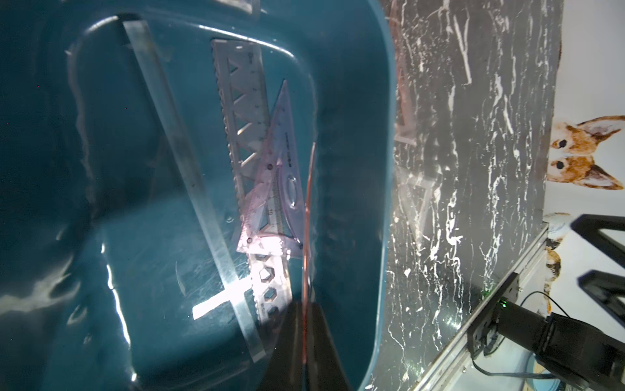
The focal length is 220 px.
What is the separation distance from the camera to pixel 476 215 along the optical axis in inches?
13.65

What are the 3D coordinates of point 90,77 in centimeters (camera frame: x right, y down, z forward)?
(-10.3, -5.1, 10.5)

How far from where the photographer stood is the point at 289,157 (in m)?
0.164

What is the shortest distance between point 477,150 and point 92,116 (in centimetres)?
41.1

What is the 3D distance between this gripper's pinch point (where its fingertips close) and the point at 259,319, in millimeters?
95

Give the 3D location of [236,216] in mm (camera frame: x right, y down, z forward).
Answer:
(-48, 16, 151)

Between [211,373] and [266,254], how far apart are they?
0.087m

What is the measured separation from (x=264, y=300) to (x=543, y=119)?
2.010 feet

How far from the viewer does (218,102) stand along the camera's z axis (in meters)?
0.135

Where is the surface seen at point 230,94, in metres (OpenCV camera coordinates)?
(-0.047, -0.057, 0.138)

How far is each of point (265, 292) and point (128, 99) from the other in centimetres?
14.5

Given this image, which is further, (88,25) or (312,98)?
(312,98)

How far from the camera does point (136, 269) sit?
0.127 metres

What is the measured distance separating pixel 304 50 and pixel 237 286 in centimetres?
16.1

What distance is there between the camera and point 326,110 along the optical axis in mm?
161

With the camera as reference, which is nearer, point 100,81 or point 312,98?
point 100,81

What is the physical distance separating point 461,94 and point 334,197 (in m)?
0.239

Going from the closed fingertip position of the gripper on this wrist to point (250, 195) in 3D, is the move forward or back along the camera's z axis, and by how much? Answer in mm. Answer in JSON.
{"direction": "forward", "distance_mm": 59}

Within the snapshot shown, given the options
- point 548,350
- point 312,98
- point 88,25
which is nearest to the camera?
point 88,25

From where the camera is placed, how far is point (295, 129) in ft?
0.534

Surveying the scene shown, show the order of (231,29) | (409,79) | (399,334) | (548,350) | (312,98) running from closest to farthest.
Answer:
1. (231,29)
2. (312,98)
3. (409,79)
4. (399,334)
5. (548,350)

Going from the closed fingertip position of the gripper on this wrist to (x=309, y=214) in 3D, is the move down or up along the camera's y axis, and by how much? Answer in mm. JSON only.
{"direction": "up", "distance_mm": 33}

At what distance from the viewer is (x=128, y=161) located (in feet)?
0.386

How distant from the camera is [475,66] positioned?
0.281 m

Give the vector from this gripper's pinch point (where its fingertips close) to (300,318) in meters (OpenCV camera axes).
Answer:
(-0.002, -0.006, -0.013)

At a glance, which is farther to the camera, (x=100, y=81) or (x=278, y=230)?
(x=278, y=230)

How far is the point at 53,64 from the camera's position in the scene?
0.314 ft
